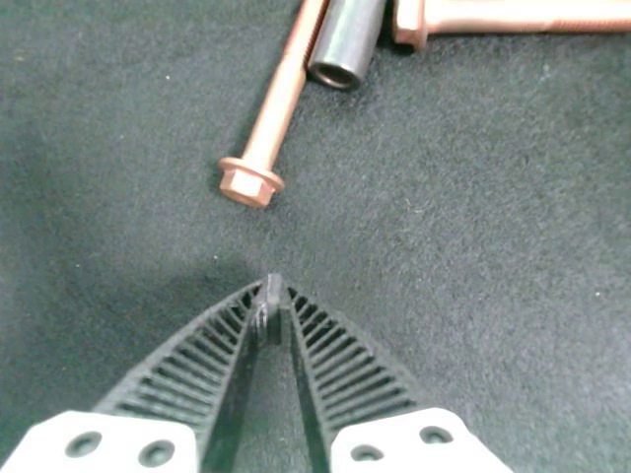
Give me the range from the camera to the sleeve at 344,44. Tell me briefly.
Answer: From the viewpoint of this photo, the sleeve at 344,44 is 13 centimetres away.
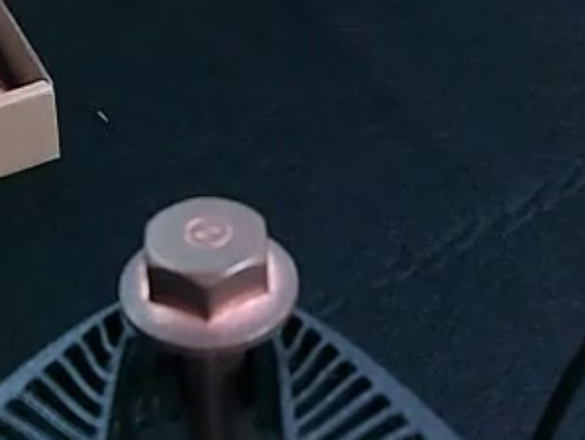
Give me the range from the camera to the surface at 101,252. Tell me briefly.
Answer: From the viewpoint of this photo, the surface at 101,252 is 33 centimetres away.
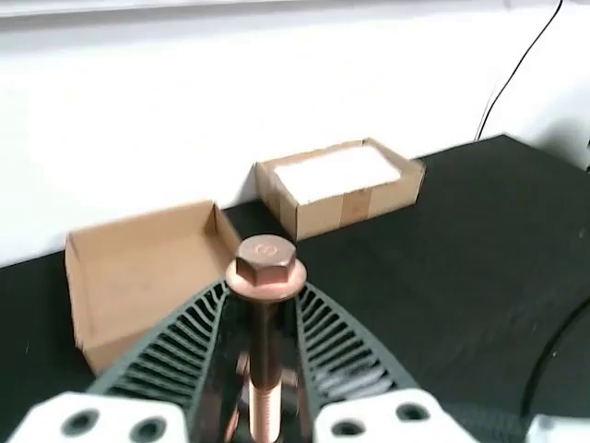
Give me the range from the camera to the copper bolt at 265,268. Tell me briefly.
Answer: From the viewpoint of this photo, the copper bolt at 265,268 is 10 centimetres away.
